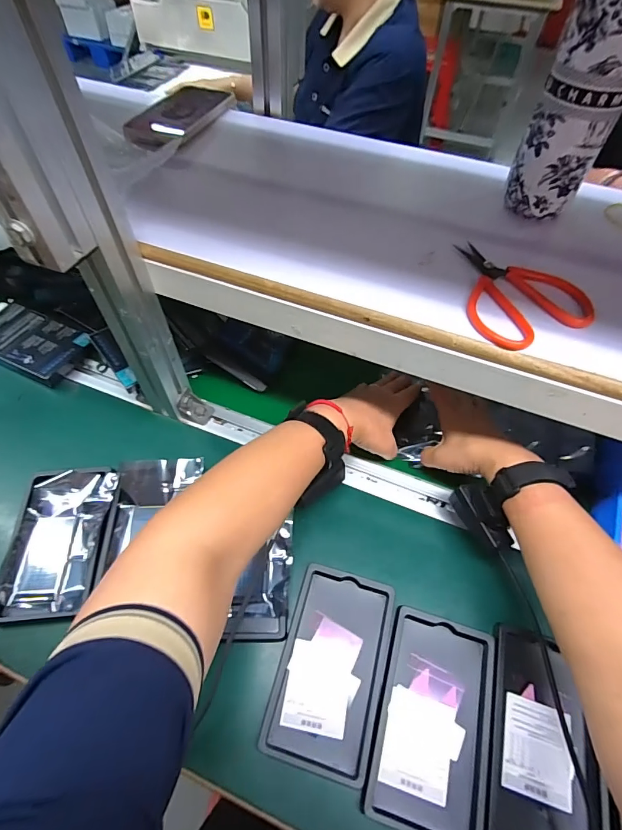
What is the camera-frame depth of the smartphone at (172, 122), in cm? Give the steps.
Opposite edges: (135, 145), (222, 91)
True size across the line of sight ≈ 12.6 cm
Size in the image = √((222 − 135)² + (145 − 91)²) = 102 px
Focal length ≈ 410 px
Depth = focal length × true size ÷ size in the image = 410 × 12.6 ÷ 102 = 50.6 cm
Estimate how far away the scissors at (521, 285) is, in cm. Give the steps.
Opposite edges: (455, 250), (591, 302)
True size across the line of sight ≈ 12.2 cm
Size in the image = √((591 − 455)² + (302 − 250)²) = 146 px
Depth = focal length × true size ÷ size in the image = 410 × 12.2 ÷ 146 = 34.3 cm
